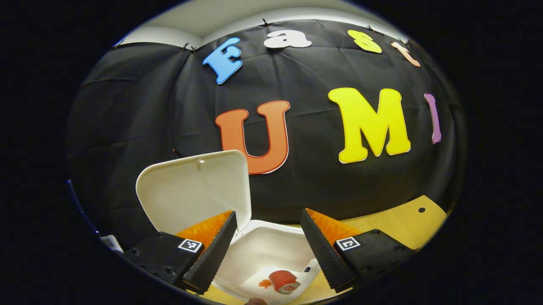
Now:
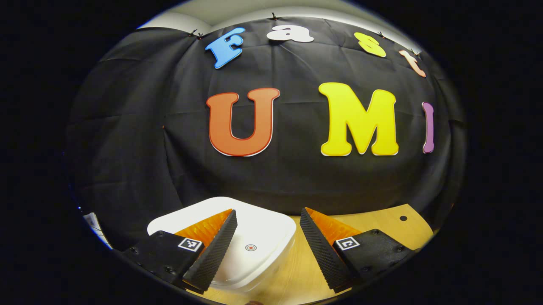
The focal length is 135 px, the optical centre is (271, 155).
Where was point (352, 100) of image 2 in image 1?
[362, 104]
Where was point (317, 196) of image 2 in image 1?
[339, 203]
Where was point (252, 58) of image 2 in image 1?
[254, 69]
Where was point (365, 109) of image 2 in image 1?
[375, 111]
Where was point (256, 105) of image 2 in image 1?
[268, 120]
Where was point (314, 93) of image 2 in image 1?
[324, 101]
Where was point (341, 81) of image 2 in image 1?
[348, 85]
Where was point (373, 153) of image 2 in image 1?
[388, 153]
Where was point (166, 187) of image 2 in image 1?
hidden
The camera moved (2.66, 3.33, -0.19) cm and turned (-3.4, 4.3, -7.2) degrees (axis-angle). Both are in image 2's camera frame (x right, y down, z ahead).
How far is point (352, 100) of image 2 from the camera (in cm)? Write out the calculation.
In image 1: (362, 104)
Lens distortion: too large to triangulate
Estimated depth ≈ 38.1 cm
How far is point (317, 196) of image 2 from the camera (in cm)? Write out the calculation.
In image 1: (339, 203)
Lens distortion: too large to triangulate
Estimated depth ≈ 46.7 cm
